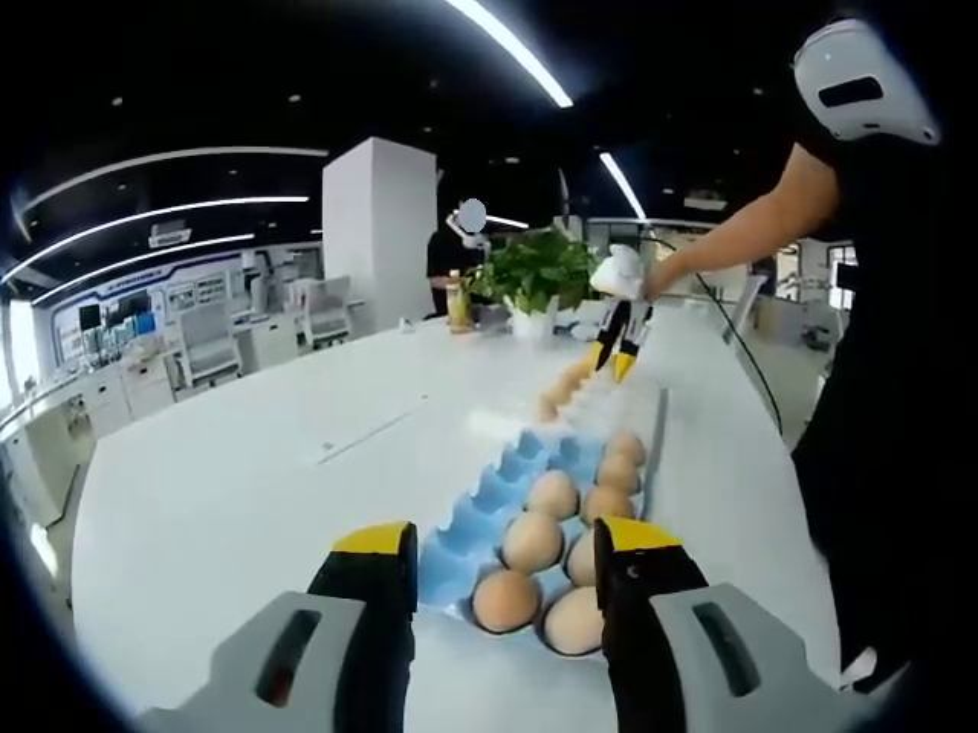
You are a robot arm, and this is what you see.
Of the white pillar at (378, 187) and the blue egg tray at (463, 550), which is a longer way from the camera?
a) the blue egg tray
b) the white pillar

b)

